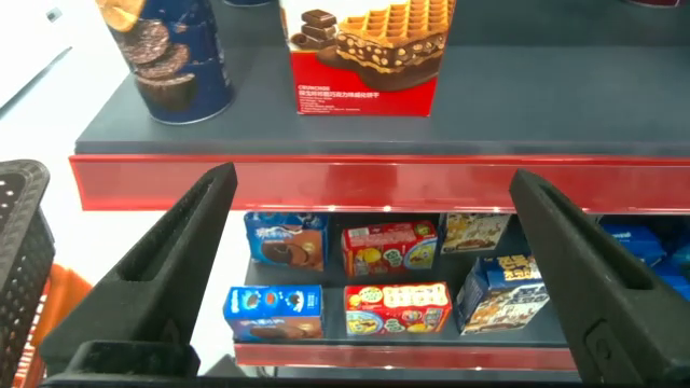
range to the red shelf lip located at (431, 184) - 246 millimeters.
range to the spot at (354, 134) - 249 millimeters.
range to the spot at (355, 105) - 257 millimeters.
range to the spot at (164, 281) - 79 millimeters.
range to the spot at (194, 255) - 95 millimeters.
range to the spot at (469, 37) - 334 millimeters.
